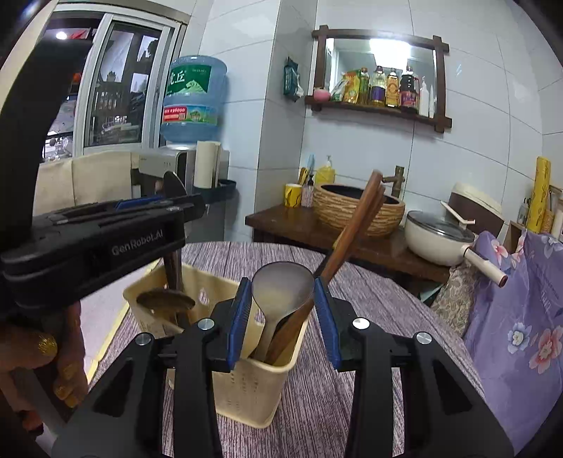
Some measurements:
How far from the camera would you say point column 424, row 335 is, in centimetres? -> 6.1 centimetres.
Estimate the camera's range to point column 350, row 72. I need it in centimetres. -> 84.0 centimetres.
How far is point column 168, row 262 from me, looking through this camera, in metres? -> 0.160 metres.
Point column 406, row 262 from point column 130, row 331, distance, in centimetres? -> 71.8 centimetres.
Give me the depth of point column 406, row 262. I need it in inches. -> 23.5 inches.
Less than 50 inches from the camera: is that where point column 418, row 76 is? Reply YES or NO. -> YES.
